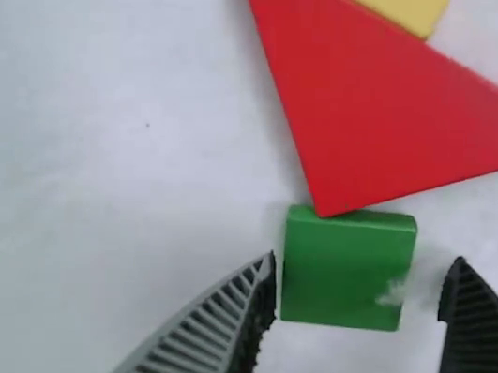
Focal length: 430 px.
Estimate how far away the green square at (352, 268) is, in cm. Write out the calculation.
Physical size ≈ 3.5 cm
Edges: (283, 261), (408, 274)
Size in pixels = √((408 − 283)² + (274 − 261)²) = 126 px
Distance = focal length × physical size / size in pixels = 430 × 3.5 / 126 = 11.9 cm
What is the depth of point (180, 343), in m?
0.095
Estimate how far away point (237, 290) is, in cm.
11.0
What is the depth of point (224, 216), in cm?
12.0
